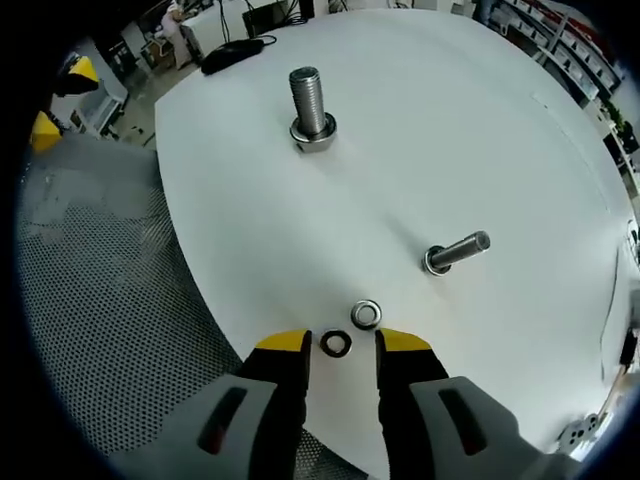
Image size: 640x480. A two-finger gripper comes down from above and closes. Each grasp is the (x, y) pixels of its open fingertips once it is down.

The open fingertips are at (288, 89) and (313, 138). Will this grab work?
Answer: Yes

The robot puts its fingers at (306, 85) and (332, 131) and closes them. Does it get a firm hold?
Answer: Yes

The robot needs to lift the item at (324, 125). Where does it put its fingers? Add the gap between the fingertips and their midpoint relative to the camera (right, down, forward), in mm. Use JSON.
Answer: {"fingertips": [[267, 114], [353, 110]], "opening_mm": 61, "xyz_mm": [-17, -87, 124]}

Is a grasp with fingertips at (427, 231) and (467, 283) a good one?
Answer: Yes

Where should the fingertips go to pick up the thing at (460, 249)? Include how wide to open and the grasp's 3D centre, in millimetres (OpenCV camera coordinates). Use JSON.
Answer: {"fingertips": [[424, 232], [477, 273]], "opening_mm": 41, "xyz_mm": [64, 8, 102]}

